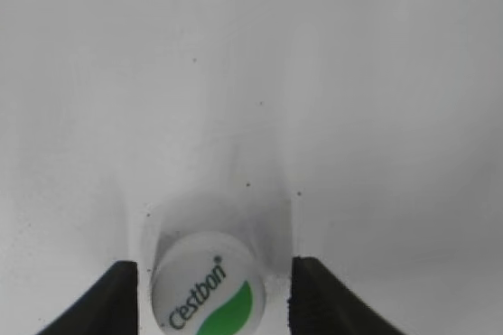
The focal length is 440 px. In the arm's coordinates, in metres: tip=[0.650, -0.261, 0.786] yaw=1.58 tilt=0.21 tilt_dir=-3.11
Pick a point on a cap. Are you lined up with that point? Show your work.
Cap: at (208, 301)
Going straight down, the gripper lands at: (216, 293)
Offset right in the image: about -0.002 m
Offset up in the image: about 0.003 m
Image right, in the arm's axes = (cos(yaw), sin(yaw)) = (cos(1.58), sin(1.58)) = (-0.009, 1.000)
Image up, in the arm's axes = (-sin(yaw), cos(yaw)) = (-1.000, -0.009)
Move = offset right * image right + offset up * image up = -0.002 * (-0.009, 1.000) + 0.003 * (-1.000, -0.009) = (-0.003, -0.002) m
Goal = tip + move = (0.650, -0.261) + (-0.003, -0.002) = (0.647, -0.263) m
Length of the move = sqrt((-0.003)^2 + (-0.002)^2) = 0.004 m
Lined up (within 0.02 m)? 0.004 < 0.02, so yes
